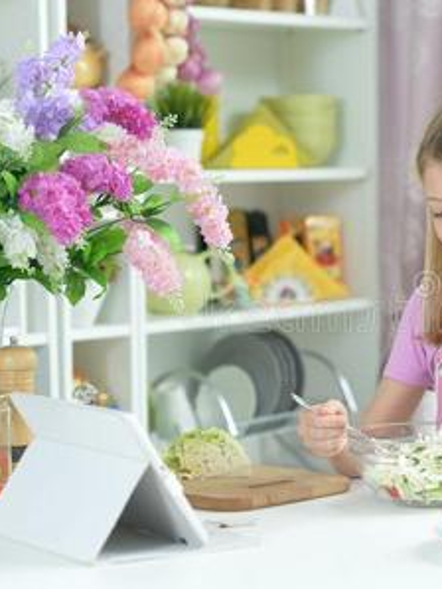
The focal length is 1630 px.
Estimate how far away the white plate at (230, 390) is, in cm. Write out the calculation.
Endpoints: (219, 366), (253, 418)
Physical size ≈ 15.5 cm
Size in the image = √((253 − 219)² + (418 − 366)²) = 62 px
Distance from the camera = focal length × physical size ÷ size in the image = 1630 × 15.5 ÷ 62 = 407.5 cm
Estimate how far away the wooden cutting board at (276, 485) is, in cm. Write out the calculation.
Endpoints: (190, 504), (346, 477)
Physical size ≈ 23.0 cm
Size in the image = √((346 − 190)² + (504 − 477)²) = 158 px
Distance from the camera = focal length × physical size ÷ size in the image = 1630 × 23.0 ÷ 158 = 237.3 cm
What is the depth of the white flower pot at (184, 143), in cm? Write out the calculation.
Endpoints: (165, 137), (204, 137)
Physical size ≈ 8.7 cm
Size in the image = 204 − 165 = 39 px
Distance from the camera = focal length × physical size ÷ size in the image = 1630 × 8.7 ÷ 39 = 363.6 cm
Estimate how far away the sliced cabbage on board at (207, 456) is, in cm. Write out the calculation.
Endpoints: (163, 457), (244, 449)
Physical size ≈ 12.4 cm
Size in the image = √((244 − 163)² + (457 − 449)²) = 81 px
Distance from the camera = focal length × physical size ÷ size in the image = 1630 × 12.4 ÷ 81 = 249.5 cm
